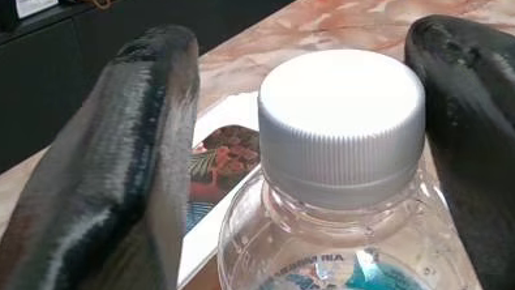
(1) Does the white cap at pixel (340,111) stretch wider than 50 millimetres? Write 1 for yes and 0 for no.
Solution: 0
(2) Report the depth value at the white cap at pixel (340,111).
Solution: 8.0 centimetres
